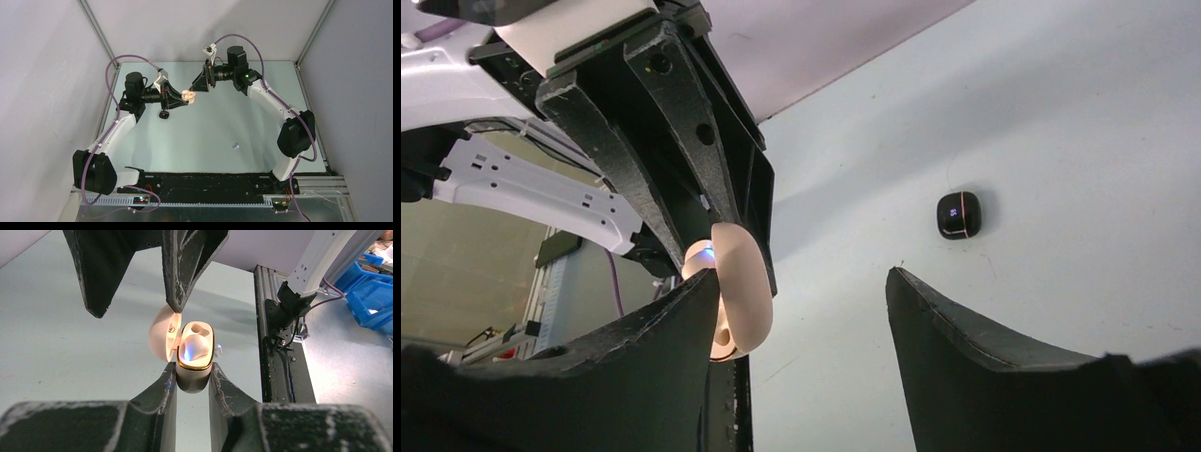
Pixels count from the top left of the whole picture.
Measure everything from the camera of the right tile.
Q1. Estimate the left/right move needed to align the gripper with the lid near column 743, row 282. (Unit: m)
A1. left: 0.024 m

